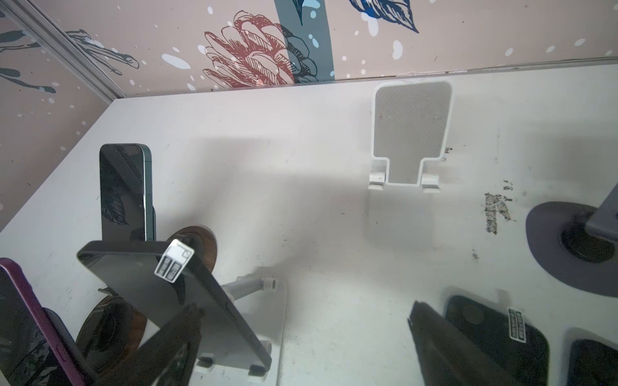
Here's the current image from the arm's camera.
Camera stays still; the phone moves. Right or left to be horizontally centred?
right
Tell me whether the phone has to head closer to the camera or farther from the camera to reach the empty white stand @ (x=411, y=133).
farther
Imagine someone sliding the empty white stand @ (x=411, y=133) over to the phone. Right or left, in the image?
left
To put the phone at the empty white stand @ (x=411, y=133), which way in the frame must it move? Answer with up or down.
up
